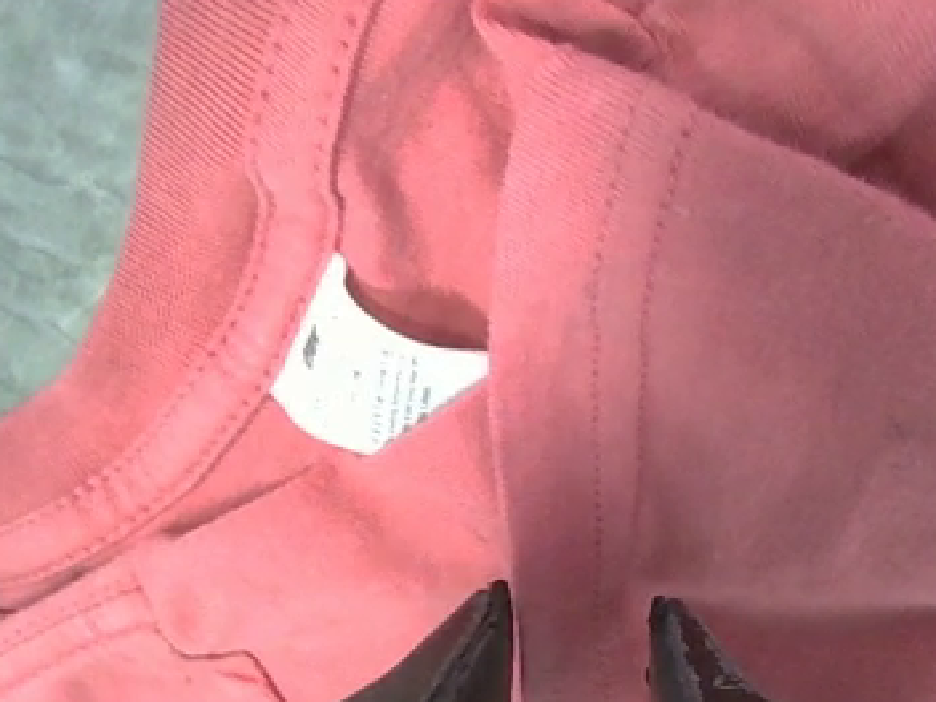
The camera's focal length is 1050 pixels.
With respect to the gripper, is the white label located on the left or on the right? left
Report the depth value at the white label. Round it. approximately 15cm
